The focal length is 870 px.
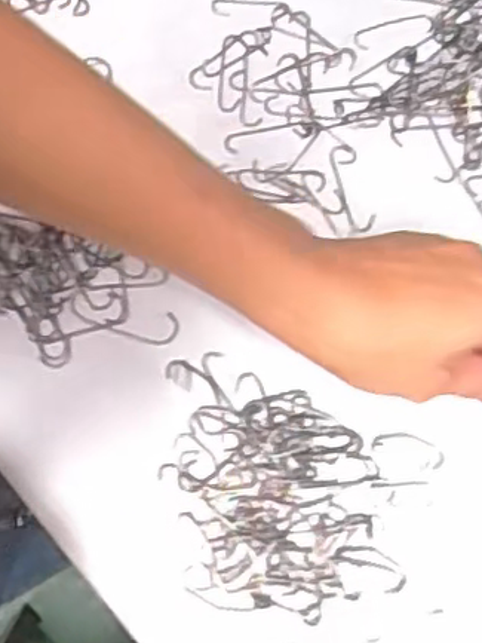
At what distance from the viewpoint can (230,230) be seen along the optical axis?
0.302 m

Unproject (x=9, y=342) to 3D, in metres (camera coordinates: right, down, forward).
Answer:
(-0.108, 0.009, 0.406)

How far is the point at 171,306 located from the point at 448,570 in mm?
167

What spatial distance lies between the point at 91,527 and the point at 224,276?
0.500 ft

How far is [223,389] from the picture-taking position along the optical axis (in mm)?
414

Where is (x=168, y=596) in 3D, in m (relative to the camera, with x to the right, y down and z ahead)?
(-0.033, 0.117, 0.402)

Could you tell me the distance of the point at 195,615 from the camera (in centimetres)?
40.3

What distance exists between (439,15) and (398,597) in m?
0.277

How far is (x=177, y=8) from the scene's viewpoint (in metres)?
0.427

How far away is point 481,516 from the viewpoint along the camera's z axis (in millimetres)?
417

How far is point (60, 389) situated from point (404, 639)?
0.606 ft

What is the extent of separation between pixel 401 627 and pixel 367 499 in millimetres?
54

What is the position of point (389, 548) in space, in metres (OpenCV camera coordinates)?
(0.064, 0.097, 0.413)

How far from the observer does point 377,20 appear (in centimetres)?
43.6

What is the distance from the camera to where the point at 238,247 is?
305 millimetres

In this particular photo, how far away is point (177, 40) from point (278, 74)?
54 millimetres

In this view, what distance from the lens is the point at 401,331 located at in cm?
32.6

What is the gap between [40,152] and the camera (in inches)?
10.71
